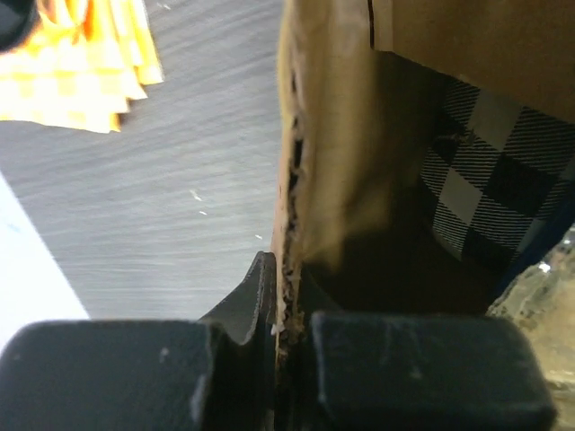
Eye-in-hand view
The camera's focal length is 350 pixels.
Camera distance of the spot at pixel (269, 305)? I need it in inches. around 3.6 inches
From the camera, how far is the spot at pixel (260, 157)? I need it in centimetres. around 27.7 centimetres
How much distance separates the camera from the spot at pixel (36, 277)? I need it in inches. around 18.5 inches
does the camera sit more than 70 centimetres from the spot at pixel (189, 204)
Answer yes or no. no
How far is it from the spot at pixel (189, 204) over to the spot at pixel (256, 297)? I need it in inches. around 9.6 inches
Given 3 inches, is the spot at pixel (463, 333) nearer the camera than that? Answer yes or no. yes
